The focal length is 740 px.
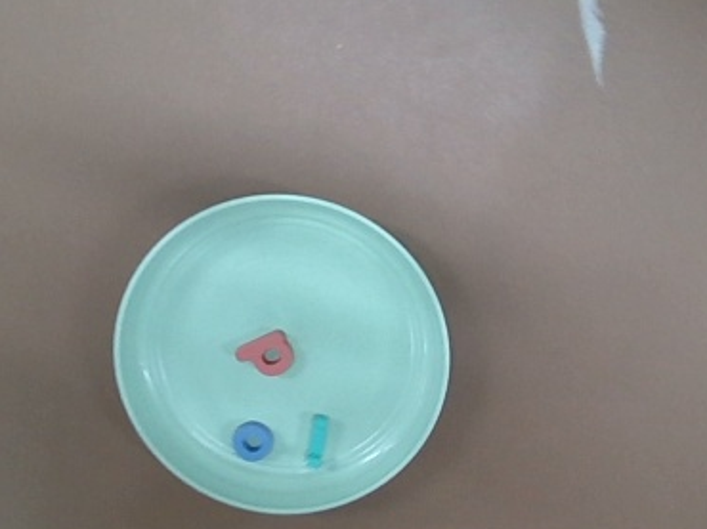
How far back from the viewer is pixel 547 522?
0.483 metres

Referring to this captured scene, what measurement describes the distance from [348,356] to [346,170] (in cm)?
11.4

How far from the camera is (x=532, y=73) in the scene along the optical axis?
1.402 ft

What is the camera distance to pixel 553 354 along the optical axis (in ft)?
1.511

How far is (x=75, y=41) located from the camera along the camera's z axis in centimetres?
42.7

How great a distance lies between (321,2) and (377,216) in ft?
0.414

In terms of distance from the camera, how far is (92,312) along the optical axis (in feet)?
1.507

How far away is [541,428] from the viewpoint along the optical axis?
47.0 cm

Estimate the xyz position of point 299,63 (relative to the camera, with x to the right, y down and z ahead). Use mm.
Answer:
(-31, -115, 428)

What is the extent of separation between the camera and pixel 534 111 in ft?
1.416

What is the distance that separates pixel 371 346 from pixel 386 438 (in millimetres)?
59

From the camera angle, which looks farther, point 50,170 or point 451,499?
point 451,499

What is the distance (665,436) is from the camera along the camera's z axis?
47.0cm

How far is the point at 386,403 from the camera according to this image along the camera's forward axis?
0.462m

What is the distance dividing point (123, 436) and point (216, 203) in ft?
0.545

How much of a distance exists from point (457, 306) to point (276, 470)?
15.5 centimetres

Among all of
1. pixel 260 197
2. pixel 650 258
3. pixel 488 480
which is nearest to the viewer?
pixel 260 197

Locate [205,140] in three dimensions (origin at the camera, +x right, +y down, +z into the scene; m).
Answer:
(-0.088, -0.073, 0.437)

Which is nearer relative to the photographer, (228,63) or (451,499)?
(228,63)

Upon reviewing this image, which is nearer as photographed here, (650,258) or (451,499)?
(650,258)

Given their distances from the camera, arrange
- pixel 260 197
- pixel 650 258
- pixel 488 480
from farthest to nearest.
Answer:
1. pixel 488 480
2. pixel 650 258
3. pixel 260 197

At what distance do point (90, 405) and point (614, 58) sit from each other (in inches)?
15.09

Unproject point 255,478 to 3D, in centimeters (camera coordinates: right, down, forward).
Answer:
(-6.2, 13.6, 46.5)
